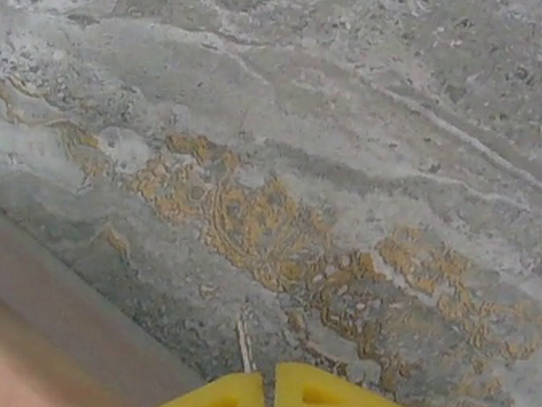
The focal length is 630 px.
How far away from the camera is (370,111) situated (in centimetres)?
18.4

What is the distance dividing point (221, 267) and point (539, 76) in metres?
0.107

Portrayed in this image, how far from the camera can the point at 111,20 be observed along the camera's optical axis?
0.639ft

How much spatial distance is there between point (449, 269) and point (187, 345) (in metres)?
0.076

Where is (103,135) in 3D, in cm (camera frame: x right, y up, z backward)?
(-5.1, 2.1, -18.9)

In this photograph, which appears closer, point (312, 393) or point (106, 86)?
point (312, 393)

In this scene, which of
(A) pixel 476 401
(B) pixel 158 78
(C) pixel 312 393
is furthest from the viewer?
(B) pixel 158 78

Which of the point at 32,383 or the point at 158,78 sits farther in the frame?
the point at 158,78

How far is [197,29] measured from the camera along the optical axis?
0.192m

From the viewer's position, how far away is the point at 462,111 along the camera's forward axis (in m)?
0.181

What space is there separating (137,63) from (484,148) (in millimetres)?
107

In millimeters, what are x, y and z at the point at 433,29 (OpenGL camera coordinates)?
(48, 52, -185)

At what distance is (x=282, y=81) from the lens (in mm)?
187

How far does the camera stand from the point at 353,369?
17.4 cm

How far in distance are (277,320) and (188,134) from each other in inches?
2.37

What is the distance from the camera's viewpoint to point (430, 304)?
174 millimetres

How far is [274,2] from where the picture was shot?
0.627 ft

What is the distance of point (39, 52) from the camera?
0.195 metres

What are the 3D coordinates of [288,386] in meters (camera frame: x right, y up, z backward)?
(0.002, -0.024, -0.086)

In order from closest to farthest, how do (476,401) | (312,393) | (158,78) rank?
(312,393) < (476,401) < (158,78)

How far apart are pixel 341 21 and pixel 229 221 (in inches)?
2.72

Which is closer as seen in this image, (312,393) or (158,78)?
(312,393)
